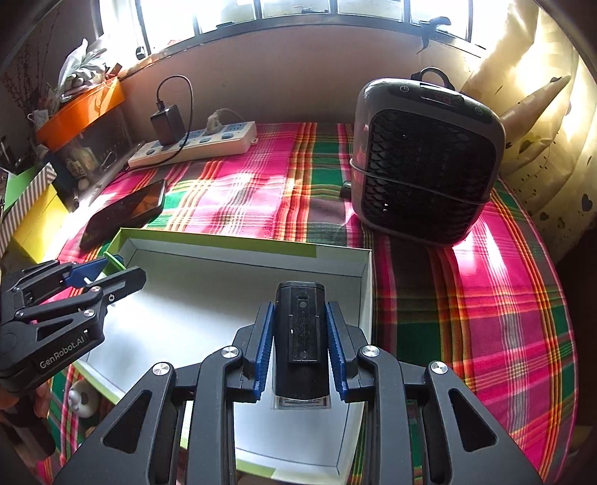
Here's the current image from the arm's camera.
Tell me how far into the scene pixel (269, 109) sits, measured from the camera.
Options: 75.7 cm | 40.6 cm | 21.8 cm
40.6 cm
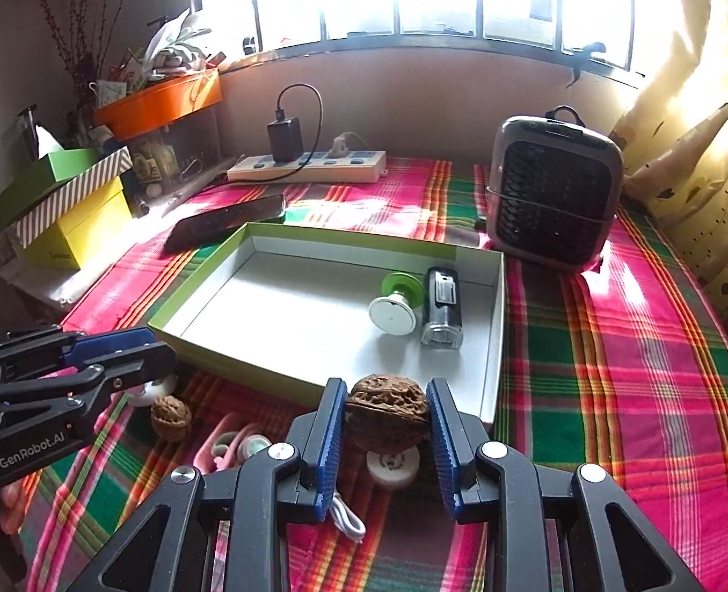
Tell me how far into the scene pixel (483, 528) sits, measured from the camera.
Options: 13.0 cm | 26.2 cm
13.0 cm
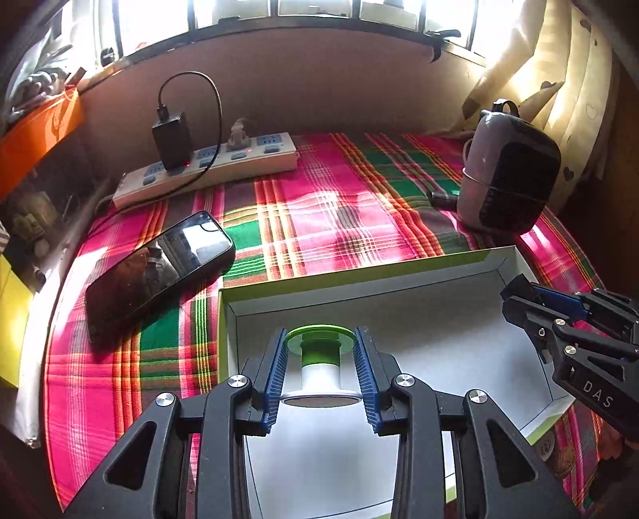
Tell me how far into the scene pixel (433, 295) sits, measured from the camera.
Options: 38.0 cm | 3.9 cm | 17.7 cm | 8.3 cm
17.7 cm
